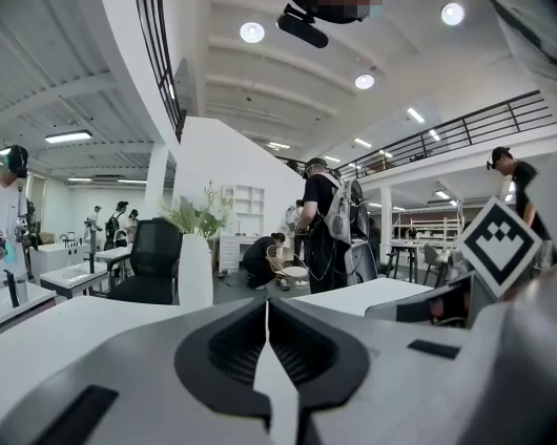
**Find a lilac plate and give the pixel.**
I can't see the lilac plate here.

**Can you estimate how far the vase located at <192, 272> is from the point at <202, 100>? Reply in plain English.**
The vase located at <192, 272> lies at a distance from the point at <202, 100> of about 7.15m.

